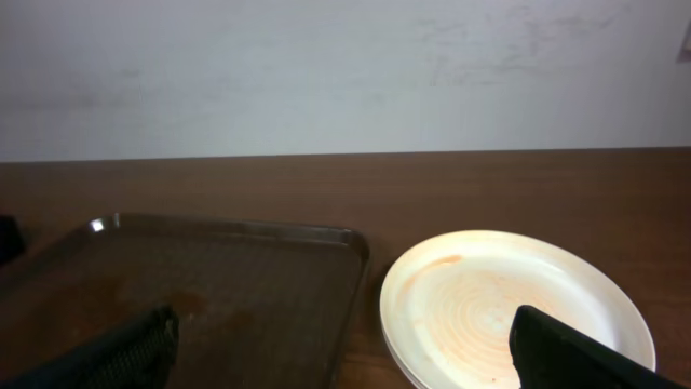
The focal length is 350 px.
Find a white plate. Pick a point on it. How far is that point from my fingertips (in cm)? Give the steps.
Where the fingertips would meet: pixel (341, 321), depth ≈ 9.5 cm
White plate: pixel (461, 280), depth ≈ 32.1 cm
Ahead = object depth - fingertip depth = 32.1 - 9.5 = 22.6 cm
Right of the fingertips ≈ 11.0 cm
Down from the fingertips ≈ 4.5 cm
Distance = sqrt(ahead^2 + right^2 + down^2) = sqrt(22.6^2 + 11.0^2 + 4.5^2) = 25.5 cm
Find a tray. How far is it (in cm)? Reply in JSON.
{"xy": [260, 281], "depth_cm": 35.8}
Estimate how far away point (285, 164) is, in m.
0.62
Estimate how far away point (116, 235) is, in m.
0.47
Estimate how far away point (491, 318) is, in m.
0.28
